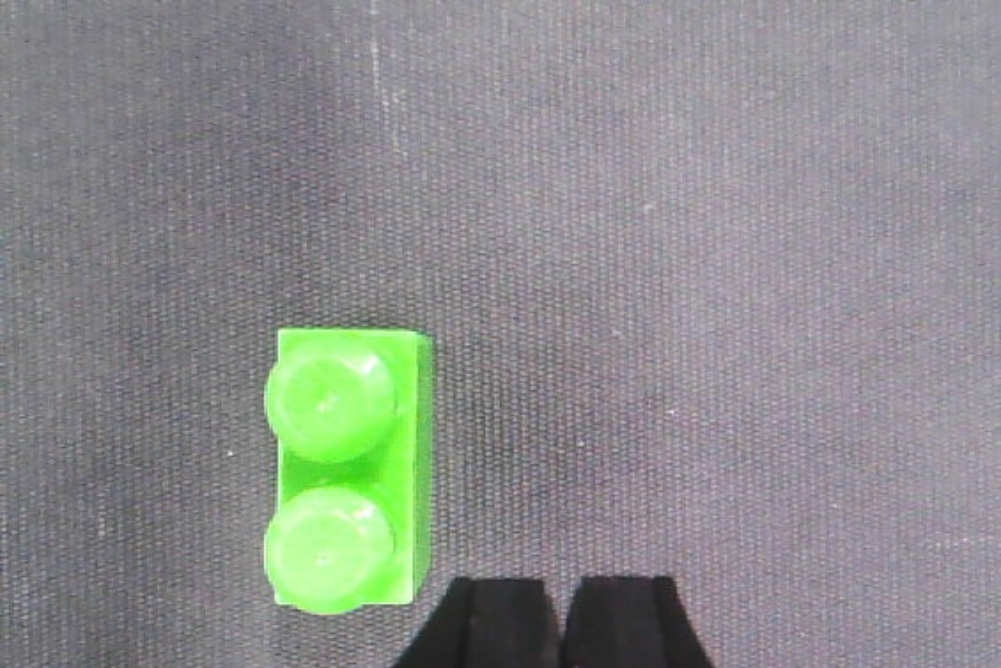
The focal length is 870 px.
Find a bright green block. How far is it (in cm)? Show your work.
Location: (348, 394)
Edge pixels: (346, 610), (349, 330)
Size in pixels = sqrt((349 - 346)^2 + (610 - 330)^2) = 280 px
Real size: about 5.8 cm
Depth = focal length * real size / size in pixels = 870 * 5.8 / 280 = 18.0 cm
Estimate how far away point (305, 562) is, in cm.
17.9
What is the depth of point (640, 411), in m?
0.23
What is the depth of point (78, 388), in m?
0.23
